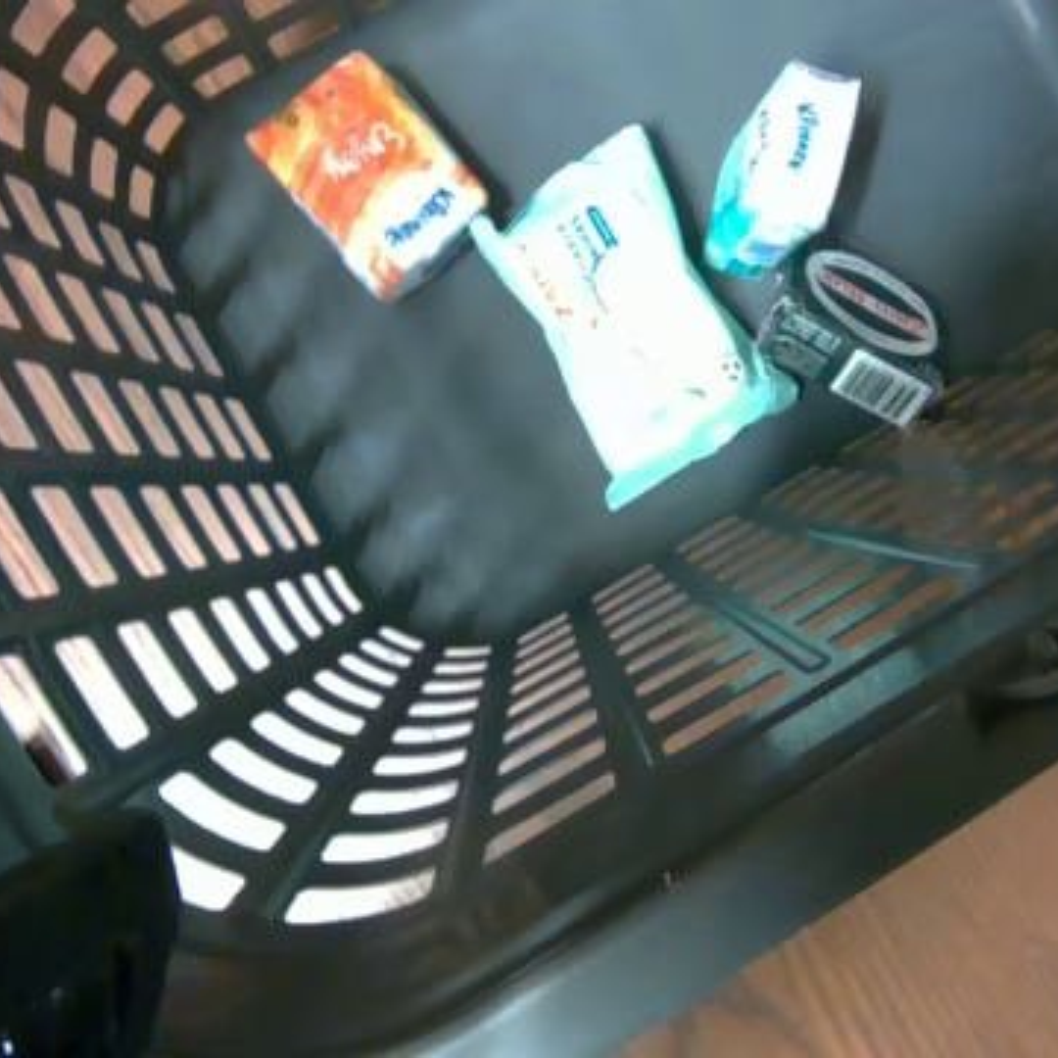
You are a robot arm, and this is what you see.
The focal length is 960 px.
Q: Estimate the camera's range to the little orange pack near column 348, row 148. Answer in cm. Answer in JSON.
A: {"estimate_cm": 33.8}
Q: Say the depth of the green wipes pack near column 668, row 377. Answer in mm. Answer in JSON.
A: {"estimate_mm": 343}
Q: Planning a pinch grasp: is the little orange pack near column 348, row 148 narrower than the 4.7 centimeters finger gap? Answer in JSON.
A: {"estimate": false}
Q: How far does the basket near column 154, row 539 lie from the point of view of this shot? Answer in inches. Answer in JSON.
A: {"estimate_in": 9.4}
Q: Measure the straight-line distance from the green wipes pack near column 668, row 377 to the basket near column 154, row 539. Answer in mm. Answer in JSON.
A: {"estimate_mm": 179}
